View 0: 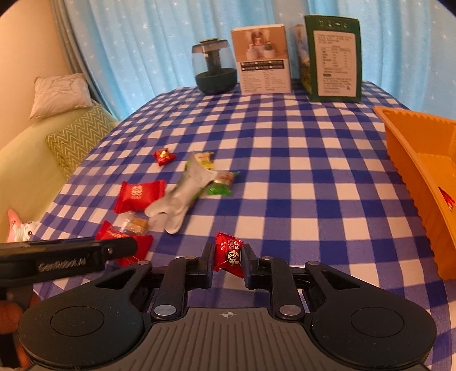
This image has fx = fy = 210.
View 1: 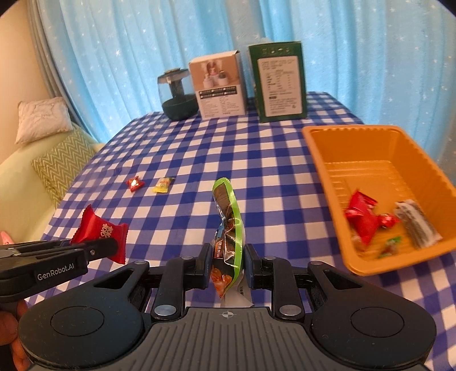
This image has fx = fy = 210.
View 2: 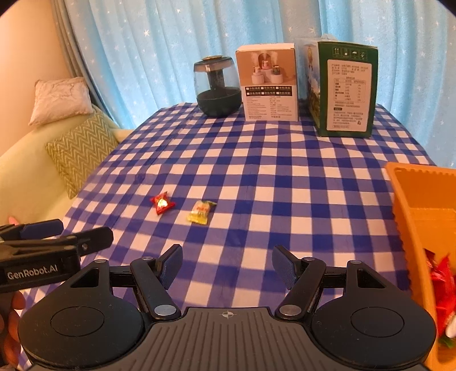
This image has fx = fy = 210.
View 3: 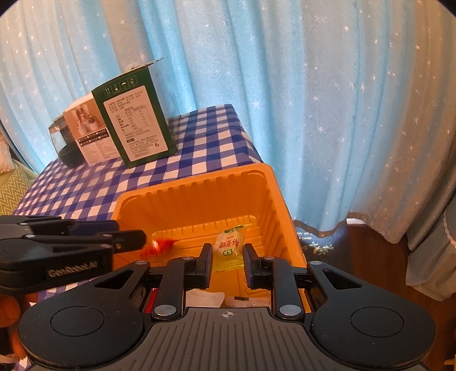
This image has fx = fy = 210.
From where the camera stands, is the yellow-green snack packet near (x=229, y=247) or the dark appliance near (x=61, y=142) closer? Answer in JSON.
{"answer": "yellow-green snack packet"}
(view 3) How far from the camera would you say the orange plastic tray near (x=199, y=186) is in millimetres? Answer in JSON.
{"answer_mm": 273}
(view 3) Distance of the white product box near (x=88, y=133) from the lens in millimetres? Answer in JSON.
{"answer_mm": 461}
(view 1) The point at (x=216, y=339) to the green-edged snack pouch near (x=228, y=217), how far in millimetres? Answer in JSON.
{"answer_mm": 102}
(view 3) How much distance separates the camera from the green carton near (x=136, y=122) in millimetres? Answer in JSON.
{"answer_mm": 386}
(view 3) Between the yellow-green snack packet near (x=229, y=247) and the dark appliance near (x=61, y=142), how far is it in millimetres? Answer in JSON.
{"answer_mm": 687}
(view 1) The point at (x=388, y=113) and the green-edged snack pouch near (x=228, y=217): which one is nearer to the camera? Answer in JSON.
{"answer": "green-edged snack pouch near (x=228, y=217)"}
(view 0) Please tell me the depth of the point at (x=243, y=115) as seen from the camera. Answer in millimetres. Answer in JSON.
{"answer_mm": 412}
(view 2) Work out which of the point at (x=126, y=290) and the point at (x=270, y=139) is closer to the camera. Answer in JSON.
{"answer": "point at (x=126, y=290)"}
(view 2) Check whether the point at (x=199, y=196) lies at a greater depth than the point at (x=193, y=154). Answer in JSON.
{"answer": false}
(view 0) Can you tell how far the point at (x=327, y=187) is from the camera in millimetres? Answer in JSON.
{"answer_mm": 237}
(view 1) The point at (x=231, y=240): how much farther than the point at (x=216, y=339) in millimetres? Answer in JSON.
{"answer_mm": 89}
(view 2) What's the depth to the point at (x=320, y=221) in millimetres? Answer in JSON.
{"answer_mm": 270}
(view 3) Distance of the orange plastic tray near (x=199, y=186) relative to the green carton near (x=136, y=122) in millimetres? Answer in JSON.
{"answer_mm": 230}
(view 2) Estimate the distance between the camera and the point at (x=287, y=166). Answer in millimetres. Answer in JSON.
{"answer_mm": 359}
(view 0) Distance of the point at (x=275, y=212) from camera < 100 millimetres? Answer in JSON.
{"answer": false}
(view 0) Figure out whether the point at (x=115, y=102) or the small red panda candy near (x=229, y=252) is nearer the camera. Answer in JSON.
{"answer": "small red panda candy near (x=229, y=252)"}
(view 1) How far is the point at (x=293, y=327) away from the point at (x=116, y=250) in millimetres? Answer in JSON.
{"answer_mm": 197}
